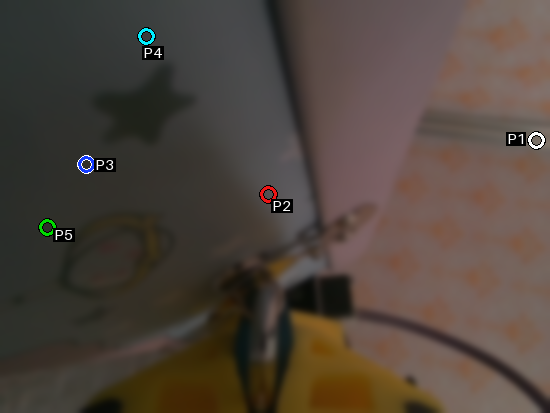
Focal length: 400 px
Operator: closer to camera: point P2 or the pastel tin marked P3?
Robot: The pastel tin marked P3, by the look of it.
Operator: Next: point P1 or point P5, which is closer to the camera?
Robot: I'd say point P5.
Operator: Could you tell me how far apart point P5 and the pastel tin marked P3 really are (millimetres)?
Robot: ~10 millimetres
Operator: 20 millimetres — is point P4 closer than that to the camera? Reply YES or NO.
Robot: NO
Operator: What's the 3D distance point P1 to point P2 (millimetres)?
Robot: approx 791 millimetres
